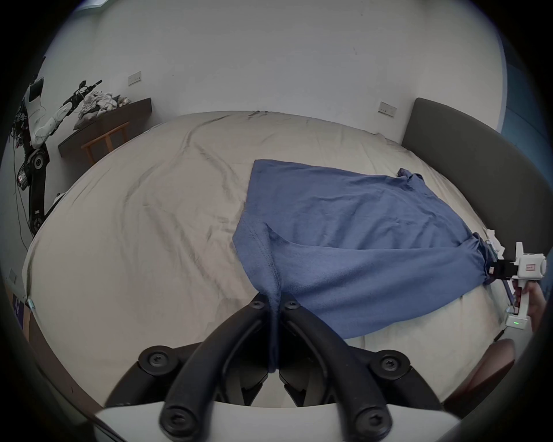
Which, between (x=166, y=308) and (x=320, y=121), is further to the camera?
(x=320, y=121)

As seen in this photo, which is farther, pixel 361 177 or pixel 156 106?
pixel 156 106

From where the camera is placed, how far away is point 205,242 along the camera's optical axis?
22.8 centimetres

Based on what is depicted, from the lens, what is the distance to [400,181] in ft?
1.353

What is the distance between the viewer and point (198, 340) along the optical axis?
136 mm

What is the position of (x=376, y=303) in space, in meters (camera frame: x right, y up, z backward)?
(0.124, -0.102, -0.163)

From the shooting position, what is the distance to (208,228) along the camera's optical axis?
9.68 inches

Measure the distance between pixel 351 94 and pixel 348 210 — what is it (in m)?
1.217

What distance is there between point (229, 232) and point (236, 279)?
78mm

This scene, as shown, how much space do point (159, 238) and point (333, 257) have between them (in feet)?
0.868

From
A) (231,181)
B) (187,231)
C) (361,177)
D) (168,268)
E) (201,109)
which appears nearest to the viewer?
(168,268)

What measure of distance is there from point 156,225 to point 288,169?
317 mm

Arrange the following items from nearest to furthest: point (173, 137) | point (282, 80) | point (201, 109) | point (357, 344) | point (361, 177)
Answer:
point (357, 344)
point (361, 177)
point (173, 137)
point (282, 80)
point (201, 109)

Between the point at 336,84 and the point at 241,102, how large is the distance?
0.724 metres

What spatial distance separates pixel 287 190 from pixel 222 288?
0.736 ft

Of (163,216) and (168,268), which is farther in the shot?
(163,216)

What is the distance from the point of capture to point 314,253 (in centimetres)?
20.8

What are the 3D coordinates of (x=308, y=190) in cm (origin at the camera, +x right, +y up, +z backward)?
(6.4, 6.4, -33.1)

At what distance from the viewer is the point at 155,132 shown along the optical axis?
2.179 ft

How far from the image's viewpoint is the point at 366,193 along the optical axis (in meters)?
0.332

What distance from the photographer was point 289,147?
1.681 feet

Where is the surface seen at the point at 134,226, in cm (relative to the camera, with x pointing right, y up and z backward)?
(-26.6, -0.8, -23.0)

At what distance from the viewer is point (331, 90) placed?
36.01 inches
